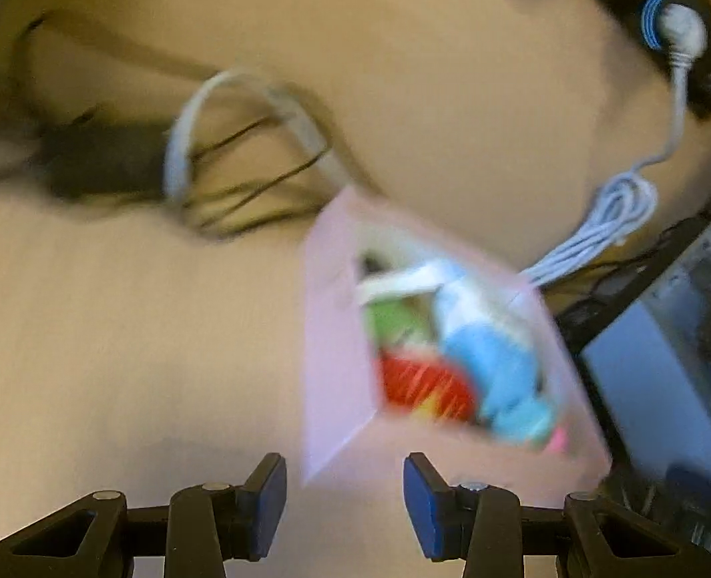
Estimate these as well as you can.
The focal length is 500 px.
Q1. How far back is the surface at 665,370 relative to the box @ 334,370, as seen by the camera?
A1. That's about 4.7 inches.

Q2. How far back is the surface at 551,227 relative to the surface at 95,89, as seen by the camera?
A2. That's about 6.6 inches.

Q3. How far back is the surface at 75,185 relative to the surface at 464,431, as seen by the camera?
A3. That's about 2.0 inches.

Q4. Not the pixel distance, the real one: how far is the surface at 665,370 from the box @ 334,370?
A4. Roughly 12.4 inches.

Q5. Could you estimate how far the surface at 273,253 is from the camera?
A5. Depth: 14.5 inches.

